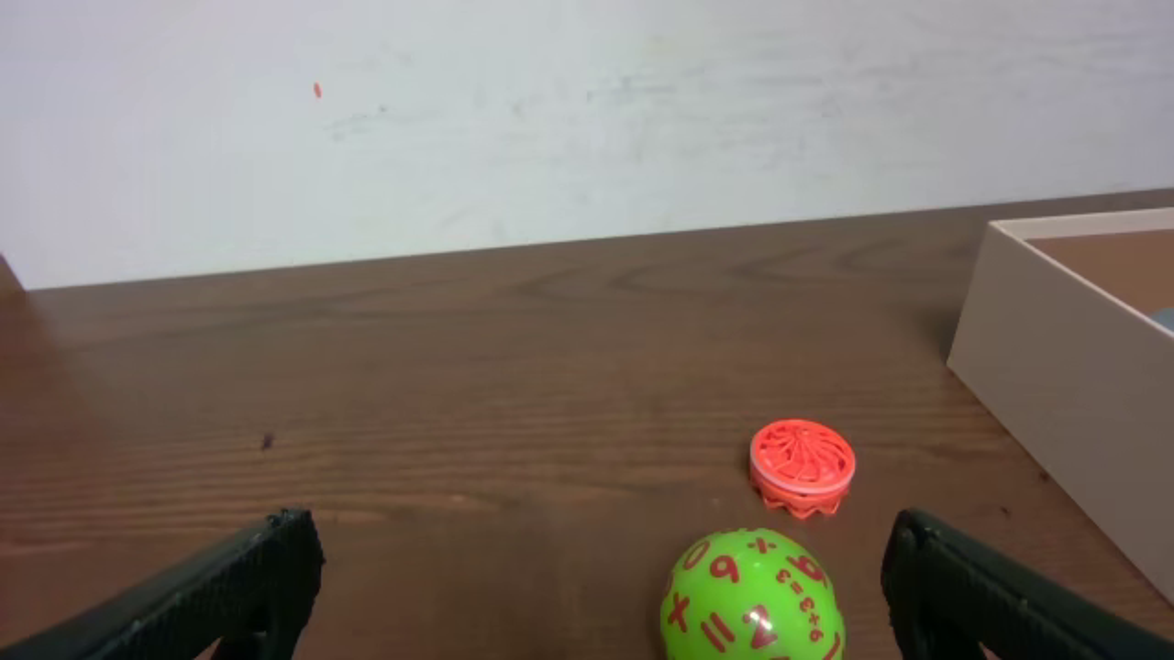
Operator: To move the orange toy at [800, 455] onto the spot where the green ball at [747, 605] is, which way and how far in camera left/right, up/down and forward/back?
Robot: Left: 55 millimetres, down: 28 millimetres and back: 107 millimetres
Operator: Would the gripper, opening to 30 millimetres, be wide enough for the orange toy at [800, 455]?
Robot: No
